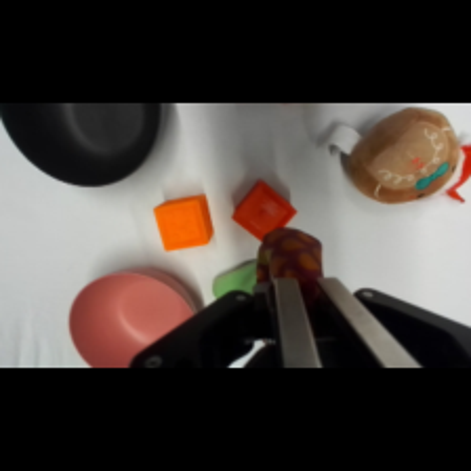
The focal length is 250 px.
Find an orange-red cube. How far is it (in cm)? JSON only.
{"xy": [186, 223], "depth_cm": 30.5}
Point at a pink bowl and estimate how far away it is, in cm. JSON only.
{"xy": [118, 316], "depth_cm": 39.1}
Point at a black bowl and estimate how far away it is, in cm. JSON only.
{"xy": [83, 144], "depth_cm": 32.7}
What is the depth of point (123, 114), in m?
0.318
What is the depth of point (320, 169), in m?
0.327
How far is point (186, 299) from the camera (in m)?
0.331
